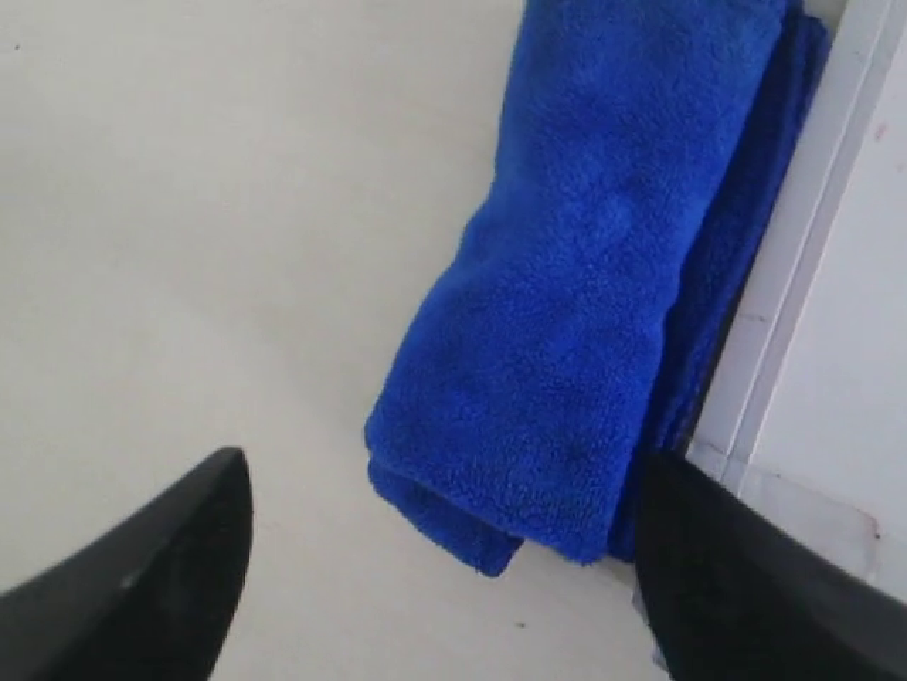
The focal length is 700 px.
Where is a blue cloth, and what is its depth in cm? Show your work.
Location: (595, 271)
Edge pixels: (470, 221), (726, 319)
Size in the image = sqrt((726 - 470)^2 + (319 - 221)^2) = 274 px
True size ≈ 6.8 cm
Depth = focal length * true size / size in the image = 700 * 6.8 / 274 = 17.4 cm
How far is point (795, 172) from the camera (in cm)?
17.1
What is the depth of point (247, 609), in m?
0.260
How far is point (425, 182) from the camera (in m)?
0.235
